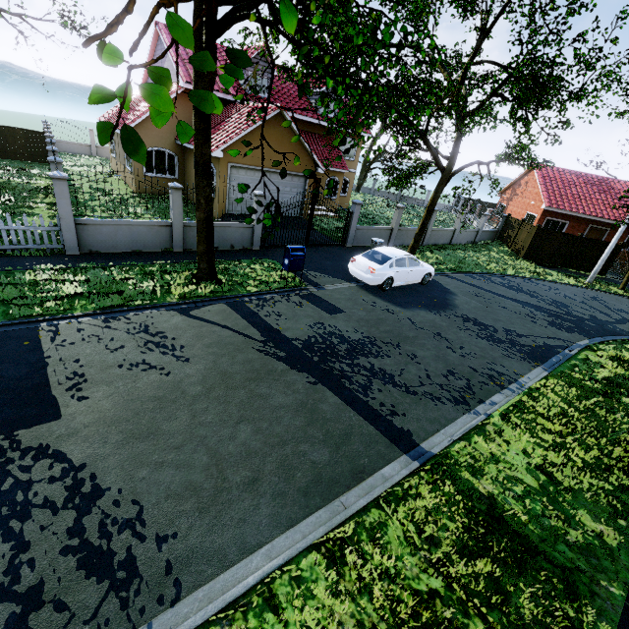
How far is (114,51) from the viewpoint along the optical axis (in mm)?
1071

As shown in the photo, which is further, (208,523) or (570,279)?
(570,279)

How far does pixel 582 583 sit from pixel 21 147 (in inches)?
1302

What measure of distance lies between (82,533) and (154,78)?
196 inches

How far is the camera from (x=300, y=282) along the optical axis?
11797 mm

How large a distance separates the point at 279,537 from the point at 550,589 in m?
3.58

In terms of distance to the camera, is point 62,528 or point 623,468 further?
point 623,468

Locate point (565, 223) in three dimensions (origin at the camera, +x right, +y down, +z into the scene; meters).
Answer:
(21.84, -7.91, 27.36)

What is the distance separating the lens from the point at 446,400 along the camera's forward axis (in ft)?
24.3

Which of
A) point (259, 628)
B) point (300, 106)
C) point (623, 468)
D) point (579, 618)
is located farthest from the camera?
point (300, 106)

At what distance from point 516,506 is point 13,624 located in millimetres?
6620

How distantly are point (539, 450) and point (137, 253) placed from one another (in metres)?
13.2

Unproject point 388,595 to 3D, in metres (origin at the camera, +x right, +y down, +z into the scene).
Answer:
(0.89, 3.37, 3.78)

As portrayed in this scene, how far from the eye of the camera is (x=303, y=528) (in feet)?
14.4

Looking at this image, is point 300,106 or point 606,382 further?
point 300,106

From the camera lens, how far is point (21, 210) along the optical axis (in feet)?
41.4

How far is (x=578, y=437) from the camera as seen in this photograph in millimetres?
6961

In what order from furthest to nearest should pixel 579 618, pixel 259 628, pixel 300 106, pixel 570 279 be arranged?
pixel 300 106, pixel 570 279, pixel 579 618, pixel 259 628

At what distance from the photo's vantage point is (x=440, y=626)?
357 centimetres

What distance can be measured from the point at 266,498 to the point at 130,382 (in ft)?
11.5

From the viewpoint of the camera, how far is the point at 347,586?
12.6 feet

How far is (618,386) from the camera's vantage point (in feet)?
30.1

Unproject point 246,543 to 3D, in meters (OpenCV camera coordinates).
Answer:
(-0.88, 2.97, 4.07)
